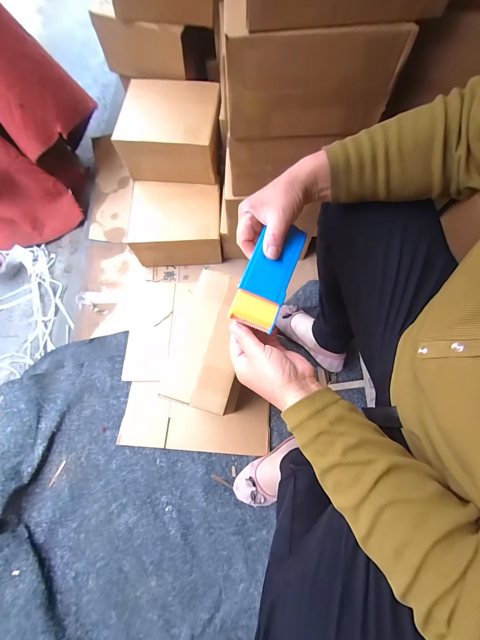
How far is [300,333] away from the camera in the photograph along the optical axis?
0.661 meters

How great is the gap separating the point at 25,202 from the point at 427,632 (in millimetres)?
1337

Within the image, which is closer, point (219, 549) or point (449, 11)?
point (449, 11)

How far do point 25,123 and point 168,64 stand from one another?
0.464 meters

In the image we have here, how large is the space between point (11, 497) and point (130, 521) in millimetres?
295

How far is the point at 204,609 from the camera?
563 millimetres

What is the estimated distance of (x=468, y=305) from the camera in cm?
22.2

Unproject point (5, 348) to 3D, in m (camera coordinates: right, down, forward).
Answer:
(-0.764, 0.092, 0.816)

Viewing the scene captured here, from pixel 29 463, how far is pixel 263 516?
23.77 inches

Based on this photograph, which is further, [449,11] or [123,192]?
[123,192]

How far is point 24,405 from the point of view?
0.676m

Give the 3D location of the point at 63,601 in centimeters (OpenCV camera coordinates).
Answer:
(-39.9, 63.4, 56.5)

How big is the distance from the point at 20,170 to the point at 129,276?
0.483 metres

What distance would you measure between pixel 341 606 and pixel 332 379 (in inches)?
17.79

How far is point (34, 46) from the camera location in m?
0.720

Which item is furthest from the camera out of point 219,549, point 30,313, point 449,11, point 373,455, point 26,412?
point 30,313

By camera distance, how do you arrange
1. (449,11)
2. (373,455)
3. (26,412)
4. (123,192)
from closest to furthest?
(373,455)
(449,11)
(26,412)
(123,192)

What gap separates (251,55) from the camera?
0.363 m

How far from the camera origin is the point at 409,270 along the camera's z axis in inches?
14.75

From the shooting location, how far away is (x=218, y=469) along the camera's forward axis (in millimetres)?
641

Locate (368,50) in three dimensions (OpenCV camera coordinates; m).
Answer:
(0.181, -0.381, 0.354)

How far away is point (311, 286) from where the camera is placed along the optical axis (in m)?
0.769

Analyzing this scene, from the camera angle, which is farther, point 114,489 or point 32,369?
point 32,369
